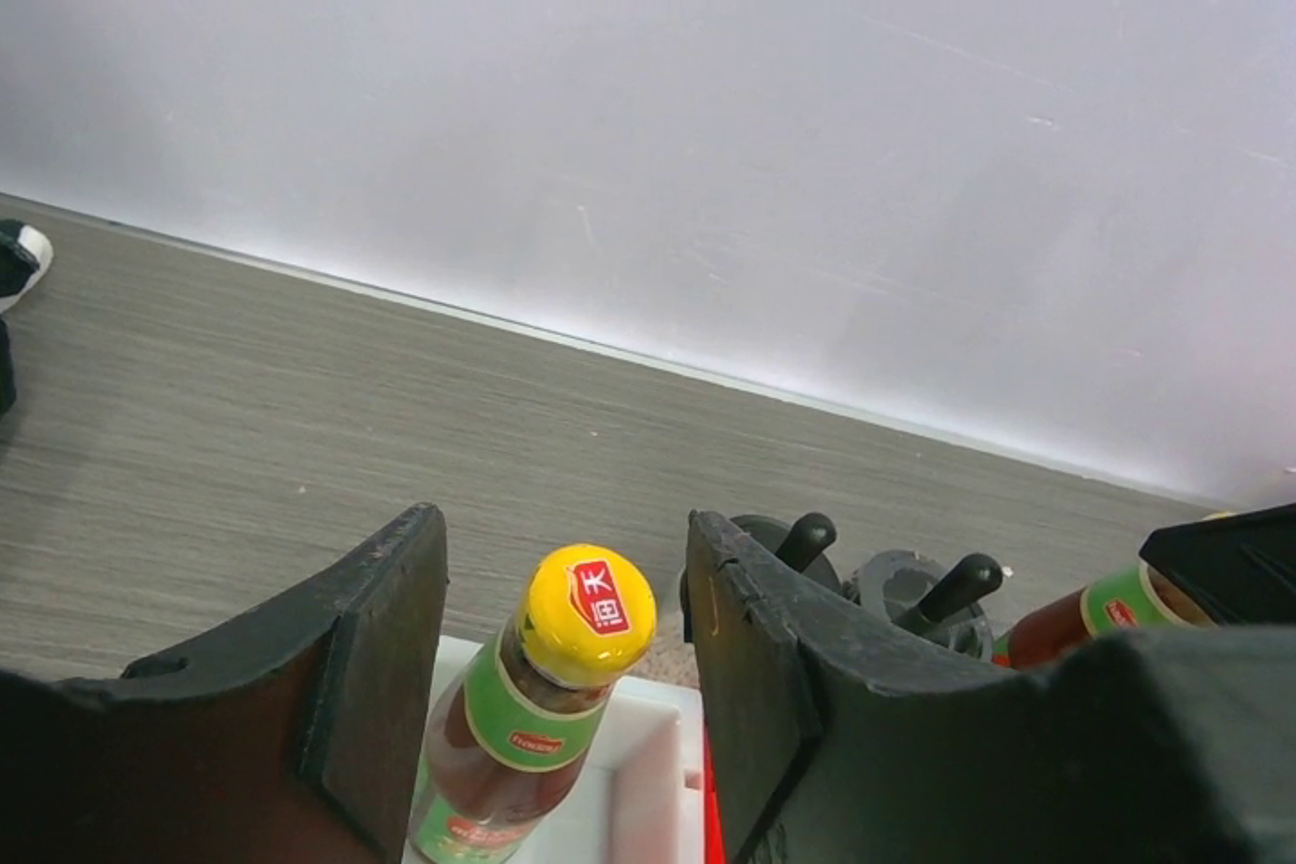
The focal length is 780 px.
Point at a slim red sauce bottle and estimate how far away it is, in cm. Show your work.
Pixel: (517, 715)
Endpoints: (465, 670), (588, 751)
Apparent size = √((588 − 465)² + (751 − 670)²) = 147 px
Physical size ≈ 4.1 cm
Depth = focal length × physical size / apparent size = 780 × 4.1 / 147 = 21.8 cm
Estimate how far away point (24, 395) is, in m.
0.388
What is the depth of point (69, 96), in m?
0.436
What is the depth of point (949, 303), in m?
0.512
